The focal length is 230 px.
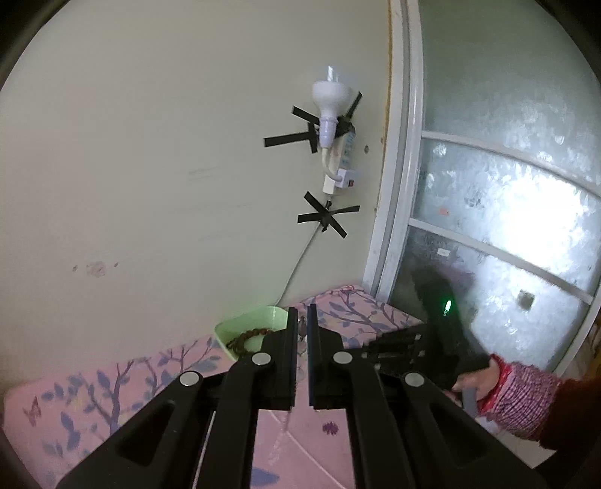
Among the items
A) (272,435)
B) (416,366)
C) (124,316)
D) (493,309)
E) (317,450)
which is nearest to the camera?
(416,366)

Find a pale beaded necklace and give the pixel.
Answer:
(276, 449)

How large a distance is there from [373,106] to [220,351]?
2.488 ft

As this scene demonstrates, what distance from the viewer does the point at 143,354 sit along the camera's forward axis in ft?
1.185

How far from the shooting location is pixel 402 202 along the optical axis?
0.664 m

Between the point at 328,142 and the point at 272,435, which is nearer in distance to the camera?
the point at 272,435

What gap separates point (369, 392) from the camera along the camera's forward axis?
58 mm

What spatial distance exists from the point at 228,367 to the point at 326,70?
0.679m

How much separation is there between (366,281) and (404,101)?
2.103 feet

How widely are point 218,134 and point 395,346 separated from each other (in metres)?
0.406

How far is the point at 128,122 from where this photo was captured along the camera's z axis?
8.86 inches

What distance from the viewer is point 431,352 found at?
0.643 ft

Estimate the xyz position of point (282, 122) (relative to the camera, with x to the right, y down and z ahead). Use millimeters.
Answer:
(-36, -264, 401)

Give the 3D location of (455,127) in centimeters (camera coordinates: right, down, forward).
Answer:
(45.2, -37.5, 48.3)

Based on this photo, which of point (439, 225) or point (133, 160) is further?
point (439, 225)

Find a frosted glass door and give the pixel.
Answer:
(507,226)

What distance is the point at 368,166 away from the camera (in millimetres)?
627

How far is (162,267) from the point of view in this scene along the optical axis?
1.137ft

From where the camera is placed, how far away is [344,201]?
60.4cm
